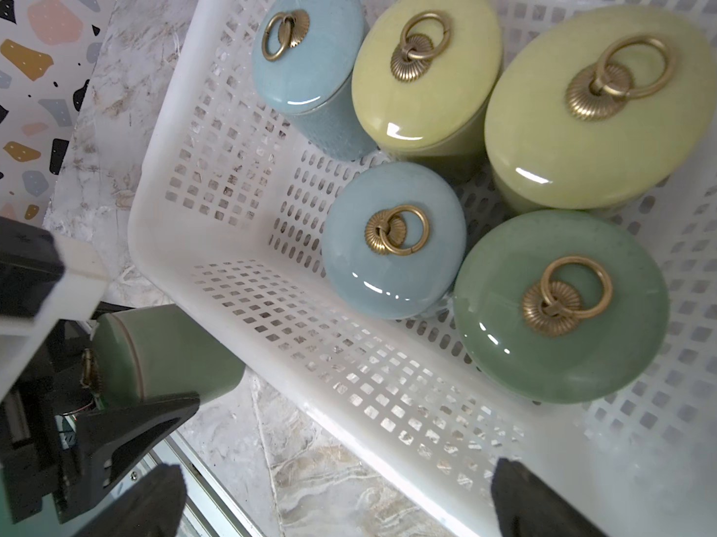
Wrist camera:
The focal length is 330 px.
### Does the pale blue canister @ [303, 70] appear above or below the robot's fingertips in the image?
In the image, the pale blue canister @ [303, 70] is above the robot's fingertips.

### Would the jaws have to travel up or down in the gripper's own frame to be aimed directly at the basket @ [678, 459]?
For pointing at the basket @ [678, 459], the required vertical shift in the tool frame is down.

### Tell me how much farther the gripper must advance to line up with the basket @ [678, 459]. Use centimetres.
Around 2.7 centimetres to go.

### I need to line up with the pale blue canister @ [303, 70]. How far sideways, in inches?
0.9 inches left to line up with the pale blue canister @ [303, 70].

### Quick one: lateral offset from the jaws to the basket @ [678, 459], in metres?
From here, 0.132 metres right.

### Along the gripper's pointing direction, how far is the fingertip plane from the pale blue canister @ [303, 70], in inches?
Around 6.6 inches forward.

